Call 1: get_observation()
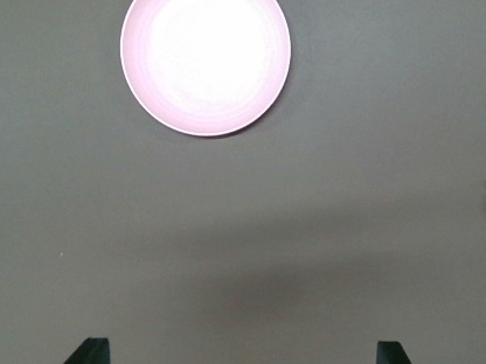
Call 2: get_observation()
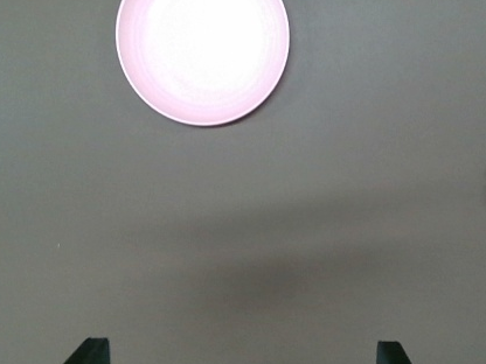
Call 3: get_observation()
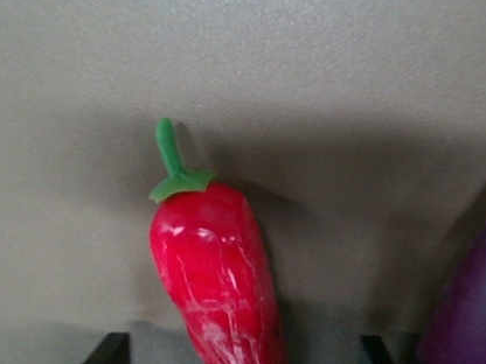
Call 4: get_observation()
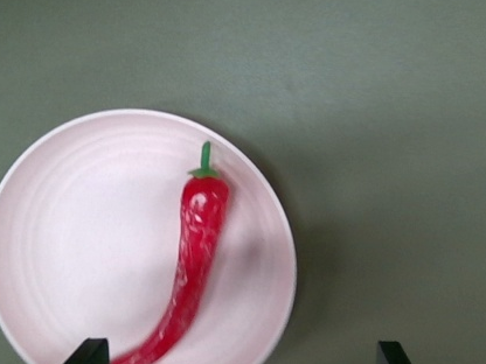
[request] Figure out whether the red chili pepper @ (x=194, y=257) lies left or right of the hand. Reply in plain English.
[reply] To line up with the red chili pepper @ (x=194, y=257), the gripper must shift left.
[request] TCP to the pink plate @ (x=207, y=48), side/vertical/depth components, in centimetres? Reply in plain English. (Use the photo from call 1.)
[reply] The end effector reaches the pink plate @ (x=207, y=48) with its fingertips after moving 6.9 centimetres left, 18.4 centimetres up and 39.1 centimetres forward.
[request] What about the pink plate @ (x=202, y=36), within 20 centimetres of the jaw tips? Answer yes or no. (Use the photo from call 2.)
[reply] No
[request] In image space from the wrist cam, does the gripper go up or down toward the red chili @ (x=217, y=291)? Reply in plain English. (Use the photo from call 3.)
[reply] For the fingers to point right at the red chili @ (x=217, y=291), the wrist-cam view says move up.
